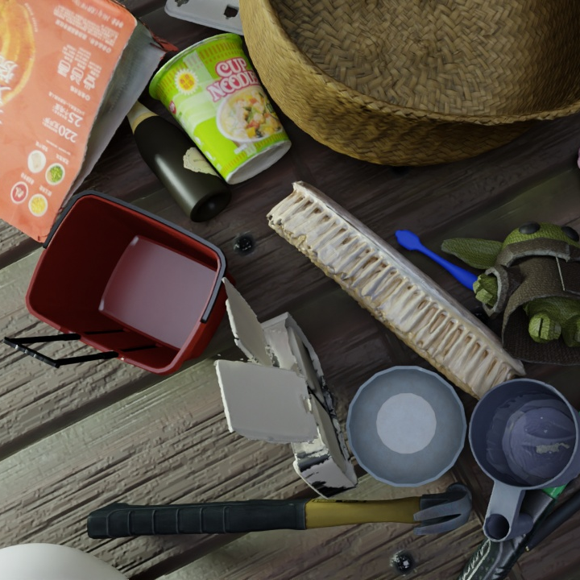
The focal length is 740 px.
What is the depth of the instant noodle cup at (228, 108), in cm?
68.0
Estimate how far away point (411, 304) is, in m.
0.633
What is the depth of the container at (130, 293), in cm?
60.5
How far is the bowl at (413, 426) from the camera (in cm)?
67.0
